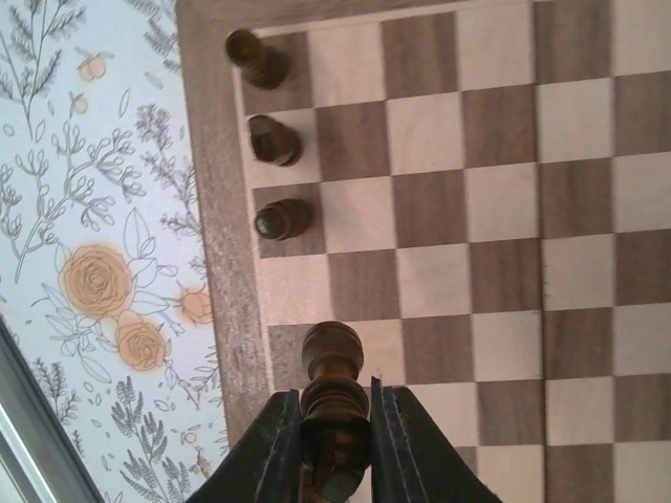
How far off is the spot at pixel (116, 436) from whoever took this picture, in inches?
around 9.7 inches
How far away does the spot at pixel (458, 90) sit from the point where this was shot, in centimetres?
around 18.0 centimetres
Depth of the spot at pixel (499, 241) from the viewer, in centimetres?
around 18.7 centimetres
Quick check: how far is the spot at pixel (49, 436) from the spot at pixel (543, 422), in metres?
around 0.259 metres
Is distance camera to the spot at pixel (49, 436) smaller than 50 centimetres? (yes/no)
yes
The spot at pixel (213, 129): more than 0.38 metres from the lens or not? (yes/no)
no
